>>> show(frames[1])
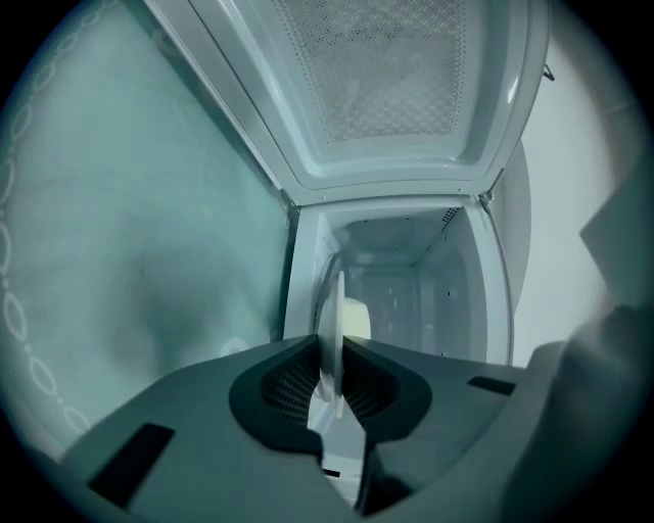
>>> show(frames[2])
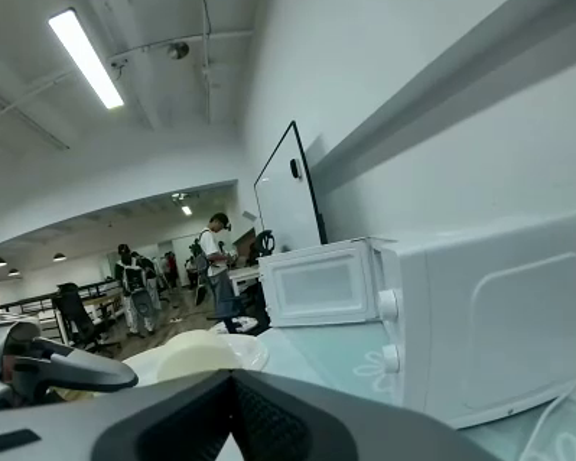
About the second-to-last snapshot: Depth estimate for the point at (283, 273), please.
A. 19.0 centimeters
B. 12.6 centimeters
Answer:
A. 19.0 centimeters
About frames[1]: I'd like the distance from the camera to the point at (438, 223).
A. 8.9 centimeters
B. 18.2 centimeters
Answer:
B. 18.2 centimeters
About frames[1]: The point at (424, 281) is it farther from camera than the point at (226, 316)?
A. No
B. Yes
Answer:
B. Yes
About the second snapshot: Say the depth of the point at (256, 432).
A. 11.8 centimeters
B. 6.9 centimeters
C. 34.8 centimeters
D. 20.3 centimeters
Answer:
B. 6.9 centimeters
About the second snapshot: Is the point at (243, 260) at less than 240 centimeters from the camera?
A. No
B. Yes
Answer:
A. No
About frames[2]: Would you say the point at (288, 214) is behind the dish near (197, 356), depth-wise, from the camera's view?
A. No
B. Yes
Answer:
B. Yes
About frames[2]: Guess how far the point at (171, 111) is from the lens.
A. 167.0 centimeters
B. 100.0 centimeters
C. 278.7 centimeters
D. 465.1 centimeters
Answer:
C. 278.7 centimeters
